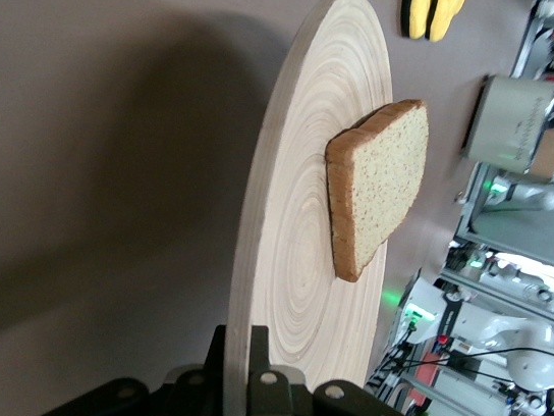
Q: Is the surface at (436, 13) more in the foreground than the surface at (232, 248)?
[A] No
[B] Yes
A: A
Q: Please estimate how far the surface at (245, 168) lies from the surface at (529, 141).
[A] 60.6 centimetres
[B] 291.2 centimetres
[C] 172.6 centimetres
[D] 102.3 centimetres
A: D
Q: depth check: the surface at (490, 106) vs the surface at (474, 6), which is farther
[A] the surface at (490, 106)
[B] the surface at (474, 6)
A: A
Q: Camera-wise, the surface at (529, 141) or the surface at (245, 168), which is closer?
[A] the surface at (529, 141)
[B] the surface at (245, 168)
A: B
Q: is the camera less than 200 centimetres away from the surface at (531, 339)
[A] No
[B] Yes
A: B
